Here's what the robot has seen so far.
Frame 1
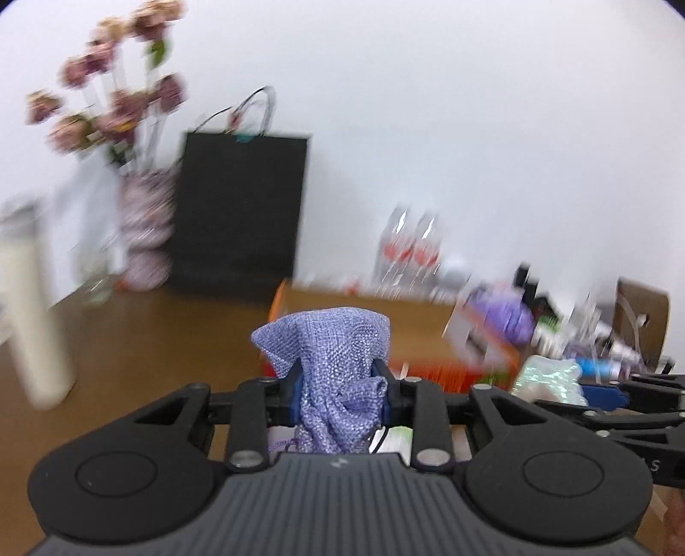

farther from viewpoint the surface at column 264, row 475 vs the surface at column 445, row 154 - the surface at column 445, row 154
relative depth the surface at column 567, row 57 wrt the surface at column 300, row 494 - 50 cm
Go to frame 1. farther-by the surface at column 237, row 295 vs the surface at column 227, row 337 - 12 cm
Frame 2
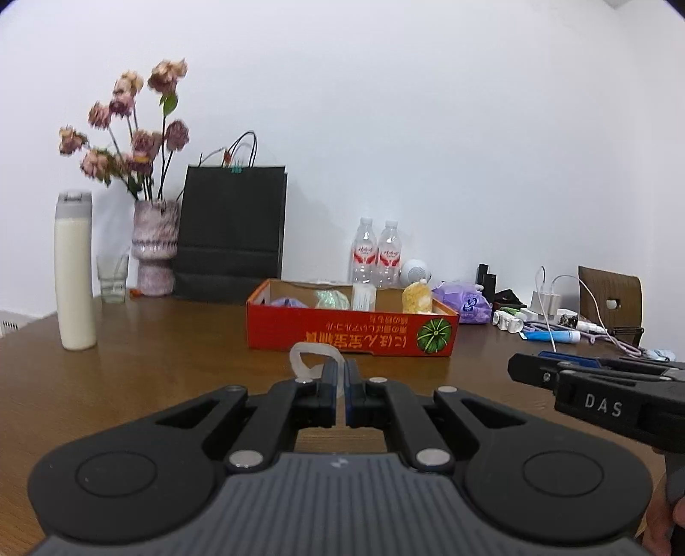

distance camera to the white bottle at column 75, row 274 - 33 cm
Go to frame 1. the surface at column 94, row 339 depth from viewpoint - 38 cm
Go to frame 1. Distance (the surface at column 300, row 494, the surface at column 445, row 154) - 73 cm
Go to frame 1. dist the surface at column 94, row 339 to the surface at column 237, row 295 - 29 cm
